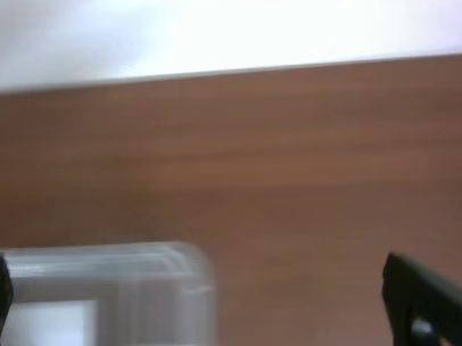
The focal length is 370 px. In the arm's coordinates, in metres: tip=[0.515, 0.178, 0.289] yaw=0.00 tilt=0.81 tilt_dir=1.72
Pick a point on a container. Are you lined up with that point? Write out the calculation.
Container: pixel (114, 295)
Spot straight below the gripper: (233, 280)
Error right in the image ≈ -0.124 m
Error up in the image ≈ -0.016 m
Image right, in the arm's axes = (cos(yaw), sin(yaw)) = (cos(0.00), sin(0.00)) = (1.000, 0.000)
Image up, in the arm's axes = (-sin(yaw), cos(yaw)) = (0.000, 1.000)
Move = error right * image right + error up * image up = -0.124 * (1.000, 0.000) + (-0.016) * (0.000, 1.000) = (-0.124, -0.016) m
New position = tip + move = (0.515, 0.178) + (-0.124, -0.016) = (0.391, 0.162) m
Distance to move = sqrt((-0.124)^2 + (-0.016)^2) = 0.125 m
Lined up (within 0.02 m)? 0.125 >= 0.02, so no
